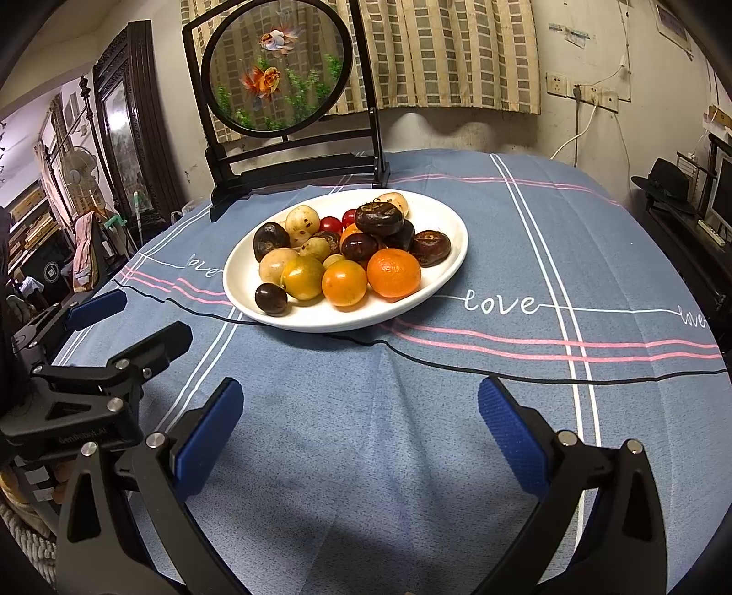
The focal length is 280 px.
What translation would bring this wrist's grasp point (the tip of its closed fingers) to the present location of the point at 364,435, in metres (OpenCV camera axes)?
(0.000, 0.047, 0.030)

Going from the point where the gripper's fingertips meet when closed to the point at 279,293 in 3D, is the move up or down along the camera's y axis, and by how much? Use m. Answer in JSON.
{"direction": "up", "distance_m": 0.041}

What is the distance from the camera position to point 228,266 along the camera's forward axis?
0.918 ft

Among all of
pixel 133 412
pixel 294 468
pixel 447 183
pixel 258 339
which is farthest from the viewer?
pixel 447 183

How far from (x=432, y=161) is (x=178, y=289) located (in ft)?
1.650

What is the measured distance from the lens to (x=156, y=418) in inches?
7.07

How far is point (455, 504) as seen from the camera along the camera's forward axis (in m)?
0.115

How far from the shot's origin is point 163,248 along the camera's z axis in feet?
1.388

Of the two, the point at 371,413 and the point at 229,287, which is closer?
the point at 371,413

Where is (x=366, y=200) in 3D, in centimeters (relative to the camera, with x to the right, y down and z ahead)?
(0.5, -13.6, 37.0)

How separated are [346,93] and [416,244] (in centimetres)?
81.3

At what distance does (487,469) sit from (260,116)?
59.3 cm

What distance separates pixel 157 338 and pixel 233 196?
1.749ft

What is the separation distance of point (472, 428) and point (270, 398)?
14.1 centimetres

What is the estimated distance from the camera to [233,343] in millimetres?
241

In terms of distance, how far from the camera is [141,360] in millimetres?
99

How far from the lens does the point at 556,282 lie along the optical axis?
0.714 feet

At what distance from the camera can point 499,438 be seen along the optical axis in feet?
0.275

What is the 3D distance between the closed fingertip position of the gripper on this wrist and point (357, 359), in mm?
78

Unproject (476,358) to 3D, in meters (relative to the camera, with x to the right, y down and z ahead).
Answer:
(0.081, 0.042, 0.186)

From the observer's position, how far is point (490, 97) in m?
0.654

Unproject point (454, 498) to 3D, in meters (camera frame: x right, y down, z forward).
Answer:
(0.050, 0.108, 0.118)

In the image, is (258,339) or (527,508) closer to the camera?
(527,508)

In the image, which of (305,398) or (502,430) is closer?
(502,430)

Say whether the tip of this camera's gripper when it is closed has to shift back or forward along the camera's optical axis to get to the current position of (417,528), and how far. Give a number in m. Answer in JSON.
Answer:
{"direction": "back", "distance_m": 0.021}

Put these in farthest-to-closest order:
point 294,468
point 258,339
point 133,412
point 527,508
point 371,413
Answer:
point 258,339, point 371,413, point 294,468, point 527,508, point 133,412

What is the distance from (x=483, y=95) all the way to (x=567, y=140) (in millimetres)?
419
